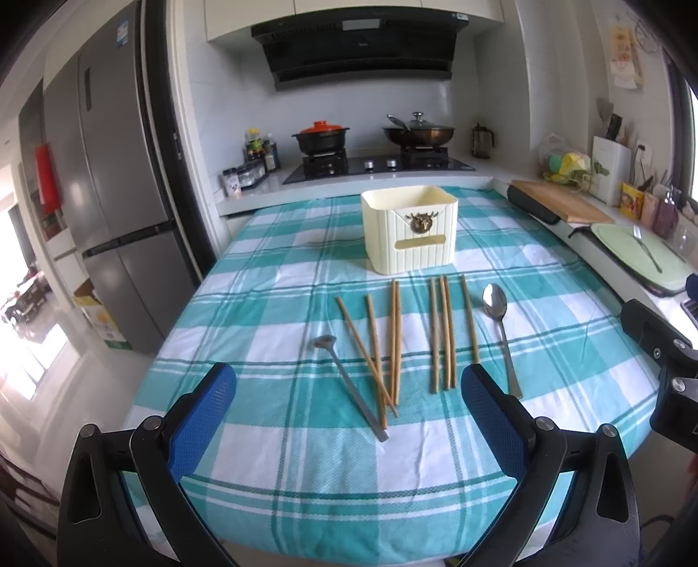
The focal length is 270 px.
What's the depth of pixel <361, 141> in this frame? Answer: Roughly 125.7 cm.
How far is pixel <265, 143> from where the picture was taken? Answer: Looks like 116.5 cm.
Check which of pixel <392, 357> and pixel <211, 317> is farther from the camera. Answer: Pixel <211, 317>, I'd say.
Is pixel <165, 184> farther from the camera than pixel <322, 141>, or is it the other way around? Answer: I think pixel <322, 141>.
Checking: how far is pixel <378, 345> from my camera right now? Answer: Its depth is about 35.0 cm.
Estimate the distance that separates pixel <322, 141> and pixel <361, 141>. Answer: About 37.9 cm apart.
